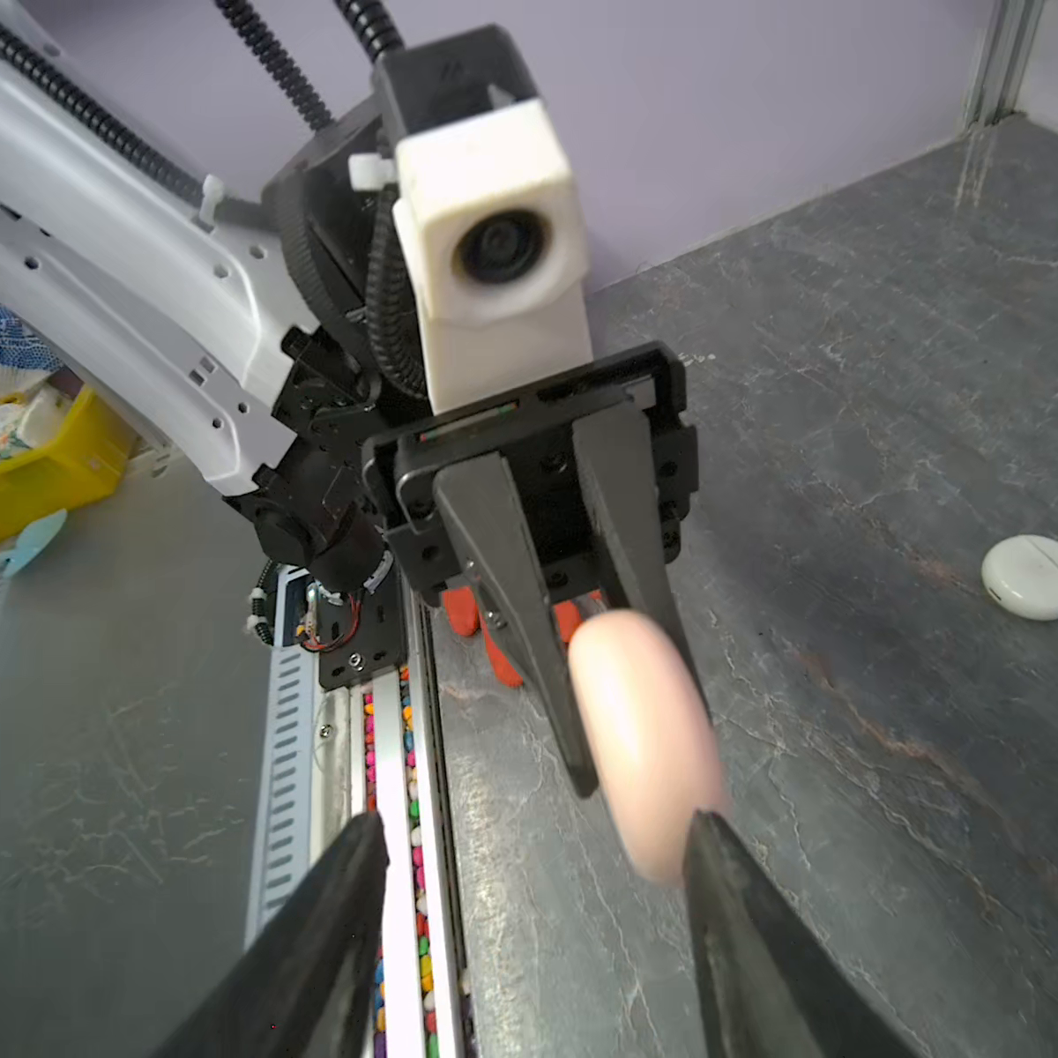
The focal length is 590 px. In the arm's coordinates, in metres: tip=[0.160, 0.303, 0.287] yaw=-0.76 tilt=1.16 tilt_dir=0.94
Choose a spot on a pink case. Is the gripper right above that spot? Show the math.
Pink case: pixel (647, 742)
Where the gripper would land: (680, 959)
Gap right in the picture ≈ 0.020 m (as if seen from straight overhead; perspective puts the point's pixel left of the landing spot)
Gap up in the picture ≈ 0.016 m
Picture right, in the arm's axes = (cos(yaw), sin(yaw)) = (cos(-0.76), sin(-0.76)) = (0.725, -0.689)
Picture up, in the arm's axes = (-sin(yaw), cos(yaw)) = (0.689, 0.725)
Move = gap right * picture right + gap up * picture up = 0.020 * (0.725, -0.689) + 0.016 * (0.689, 0.725) = (0.026, -0.002) m
Goal = tip + move = (0.160, 0.303) + (0.026, -0.002) = (0.186, 0.301) m
Length of the move = sqrt(0.026^2 + (-0.002)^2) = 0.026 m
Lined up (within 0.02 m)? 0.026 >= 0.02, so no
